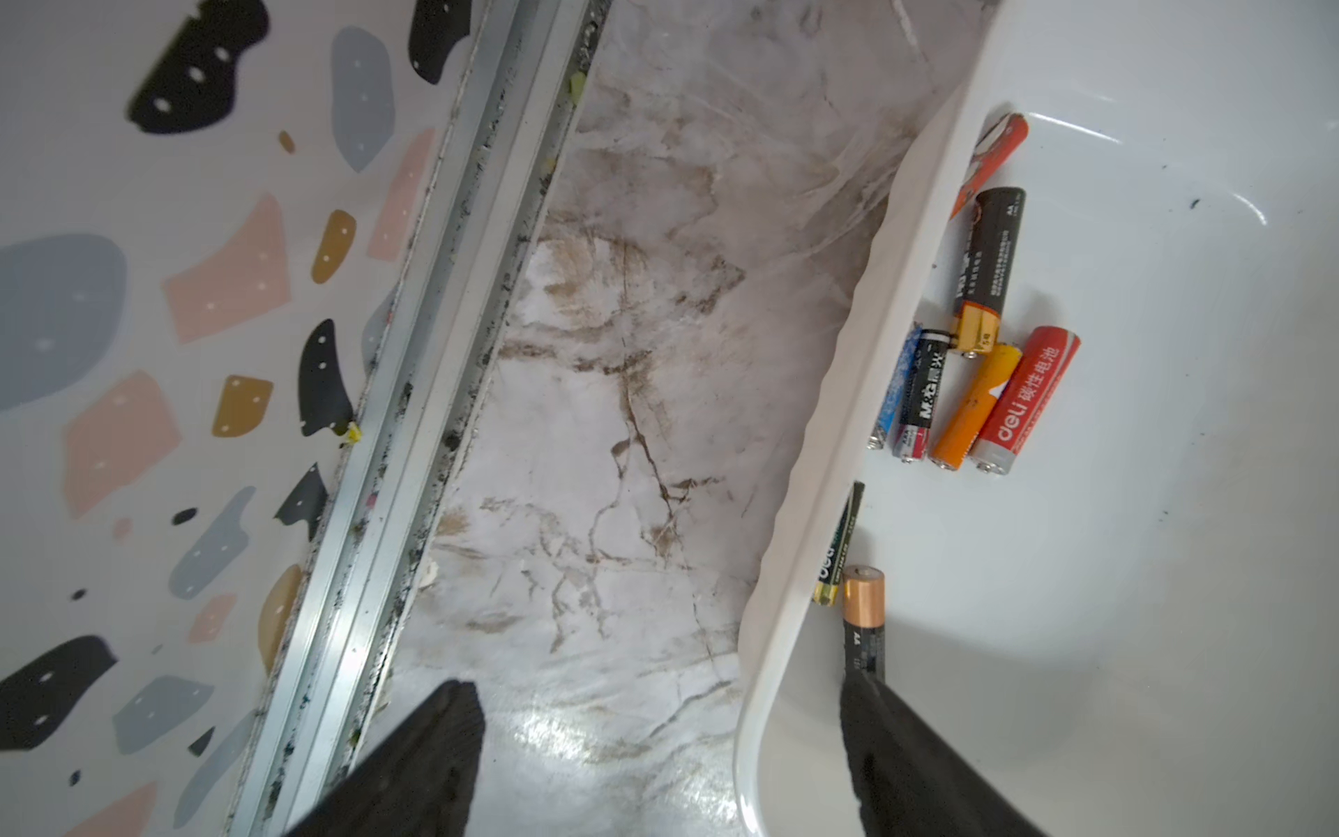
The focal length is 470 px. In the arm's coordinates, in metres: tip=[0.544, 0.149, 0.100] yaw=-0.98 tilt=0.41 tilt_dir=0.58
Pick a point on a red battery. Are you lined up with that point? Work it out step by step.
Red battery: pixel (1053, 344)
Where the gripper would land: (661, 561)
Offset right in the image: about 0.133 m
Offset up in the image: about 0.075 m
Image right, in the arm's axes = (cos(yaw), sin(yaw)) = (cos(-0.98), sin(-0.98)) = (0.557, -0.830)
Image up, in the arm's axes = (-sin(yaw), cos(yaw)) = (0.830, 0.557)
Move = offset right * image right + offset up * image up = 0.133 * (0.557, -0.830) + 0.075 * (0.830, 0.557) = (0.136, -0.069) m
Goal = tip + move = (0.544, 0.149) + (0.136, -0.069) = (0.680, 0.080) m
Length of the move = sqrt(0.136^2 + (-0.069)^2) = 0.153 m
Lined up (within 0.02 m)? 0.153 >= 0.02, so no
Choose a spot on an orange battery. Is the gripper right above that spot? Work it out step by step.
Orange battery: pixel (1001, 361)
Where the gripper would land: (661, 561)
Offset right in the image: about 0.119 m
Offset up in the image: about 0.070 m
Image right, in the arm's axes = (cos(yaw), sin(yaw)) = (cos(-0.98), sin(-0.98)) = (0.557, -0.830)
Image up, in the arm's axes = (-sin(yaw), cos(yaw)) = (0.830, 0.557)
Move = offset right * image right + offset up * image up = 0.119 * (0.557, -0.830) + 0.070 * (0.830, 0.557) = (0.124, -0.060) m
Goal = tip + move = (0.544, 0.149) + (0.124, -0.060) = (0.668, 0.089) m
Length of the move = sqrt(0.124^2 + (-0.060)^2) = 0.138 m
Lined up (within 0.02 m)? 0.138 >= 0.02, so no
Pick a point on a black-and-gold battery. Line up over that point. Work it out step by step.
Black-and-gold battery: pixel (862, 582)
Where the gripper would land: (661, 561)
Offset right in the image: about 0.071 m
Offset up in the image: about -0.003 m
Image right, in the arm's axes = (cos(yaw), sin(yaw)) = (cos(-0.98), sin(-0.98)) = (0.557, -0.830)
Image up, in the arm's axes = (-sin(yaw), cos(yaw)) = (0.830, 0.557)
Move = offset right * image right + offset up * image up = 0.071 * (0.557, -0.830) + (-0.003) * (0.830, 0.557) = (0.037, -0.061) m
Goal = tip + move = (0.544, 0.149) + (0.037, -0.061) = (0.581, 0.088) m
Length of the move = sqrt(0.037^2 + (-0.061)^2) = 0.071 m
Already lined up (within 0.02 m)? 0.071 >= 0.02, so no
